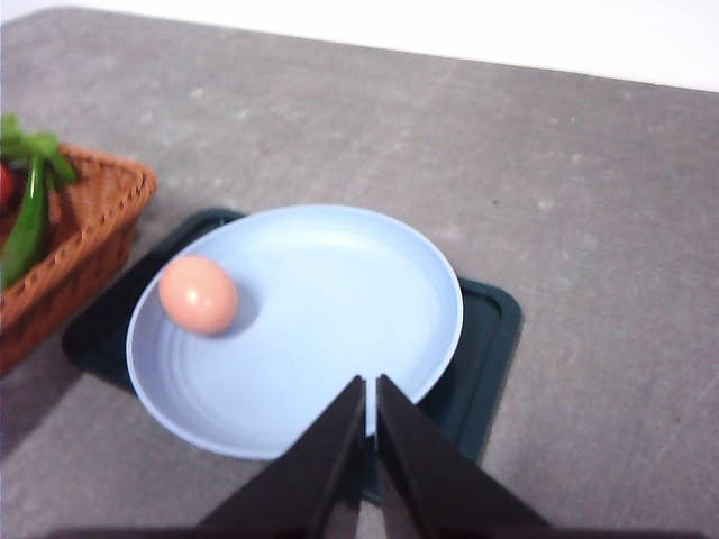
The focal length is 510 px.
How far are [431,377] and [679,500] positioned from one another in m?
0.135

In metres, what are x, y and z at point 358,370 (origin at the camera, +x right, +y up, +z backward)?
(-0.006, -0.060, -0.301)

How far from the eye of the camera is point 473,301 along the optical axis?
0.345 m

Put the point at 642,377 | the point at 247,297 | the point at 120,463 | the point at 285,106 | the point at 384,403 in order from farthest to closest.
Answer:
the point at 285,106 → the point at 247,297 → the point at 642,377 → the point at 120,463 → the point at 384,403

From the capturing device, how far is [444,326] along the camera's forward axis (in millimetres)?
299

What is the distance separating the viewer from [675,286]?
0.356m

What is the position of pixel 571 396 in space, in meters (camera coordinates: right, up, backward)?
(0.117, -0.075, -0.295)

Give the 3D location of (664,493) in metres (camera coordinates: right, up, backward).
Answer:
(0.147, -0.113, -0.254)

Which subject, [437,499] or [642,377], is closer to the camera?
[437,499]

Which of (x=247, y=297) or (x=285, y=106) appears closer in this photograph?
(x=247, y=297)

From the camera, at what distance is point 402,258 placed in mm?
351

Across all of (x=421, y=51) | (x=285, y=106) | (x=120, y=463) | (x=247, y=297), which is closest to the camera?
(x=120, y=463)

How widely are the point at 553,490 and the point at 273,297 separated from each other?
20.2cm

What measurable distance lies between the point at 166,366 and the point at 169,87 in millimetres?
431

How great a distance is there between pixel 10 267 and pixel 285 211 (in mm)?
182

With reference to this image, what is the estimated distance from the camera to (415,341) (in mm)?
309

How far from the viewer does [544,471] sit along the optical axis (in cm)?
26.4

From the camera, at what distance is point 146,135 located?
52.4 cm

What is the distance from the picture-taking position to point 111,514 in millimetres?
252

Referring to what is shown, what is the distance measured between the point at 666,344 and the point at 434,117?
32.5 centimetres

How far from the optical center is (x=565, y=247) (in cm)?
38.8

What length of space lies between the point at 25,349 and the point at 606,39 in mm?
626

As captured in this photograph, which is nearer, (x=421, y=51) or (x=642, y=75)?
(x=642, y=75)
